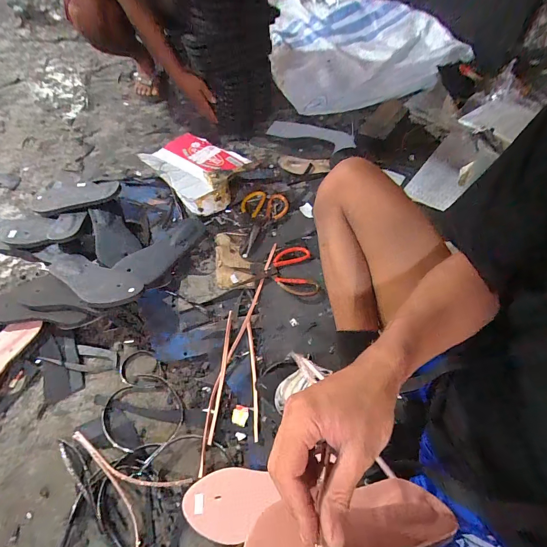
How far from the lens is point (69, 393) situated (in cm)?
59.3

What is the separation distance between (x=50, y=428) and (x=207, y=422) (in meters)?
0.27

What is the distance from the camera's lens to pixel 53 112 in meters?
1.08

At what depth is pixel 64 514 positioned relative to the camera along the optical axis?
0.49m

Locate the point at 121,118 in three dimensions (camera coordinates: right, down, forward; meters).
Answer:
(-0.498, -0.508, 1.062)

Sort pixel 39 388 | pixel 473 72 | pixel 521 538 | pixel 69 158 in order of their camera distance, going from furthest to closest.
pixel 473 72 > pixel 69 158 > pixel 39 388 > pixel 521 538

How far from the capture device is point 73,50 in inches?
49.75

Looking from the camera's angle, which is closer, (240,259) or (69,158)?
(240,259)

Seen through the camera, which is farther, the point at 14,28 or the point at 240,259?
the point at 14,28

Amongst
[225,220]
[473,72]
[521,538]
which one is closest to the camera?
[521,538]

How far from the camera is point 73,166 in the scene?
3.035 ft

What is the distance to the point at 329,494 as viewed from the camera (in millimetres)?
230

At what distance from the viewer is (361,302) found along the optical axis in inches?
19.39

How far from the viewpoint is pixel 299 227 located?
0.82 meters

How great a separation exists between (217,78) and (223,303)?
751 mm

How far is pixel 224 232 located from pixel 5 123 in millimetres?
825

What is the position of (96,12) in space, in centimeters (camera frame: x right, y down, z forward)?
(-44.1, -65.0, 81.0)

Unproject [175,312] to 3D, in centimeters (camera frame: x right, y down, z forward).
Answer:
(-20.4, 8.2, 67.4)

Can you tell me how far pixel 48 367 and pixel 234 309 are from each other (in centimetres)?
36.5

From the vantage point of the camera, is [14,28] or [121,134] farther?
[14,28]

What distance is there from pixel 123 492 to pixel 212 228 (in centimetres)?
55.5

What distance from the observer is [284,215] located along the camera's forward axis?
0.85 m

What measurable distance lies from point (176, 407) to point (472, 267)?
0.52 m
